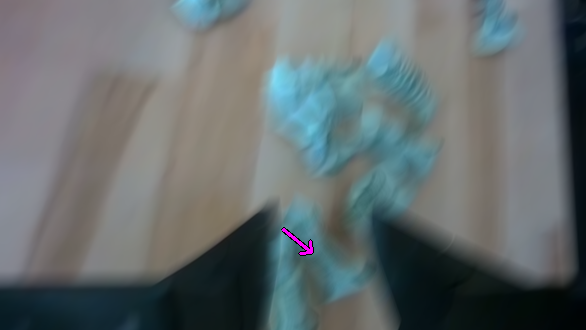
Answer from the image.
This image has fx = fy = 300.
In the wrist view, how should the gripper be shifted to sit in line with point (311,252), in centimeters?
Left by 0.2 centimetres / down by 3.2 centimetres
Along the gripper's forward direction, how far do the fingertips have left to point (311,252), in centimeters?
Approx. 2.5 centimetres
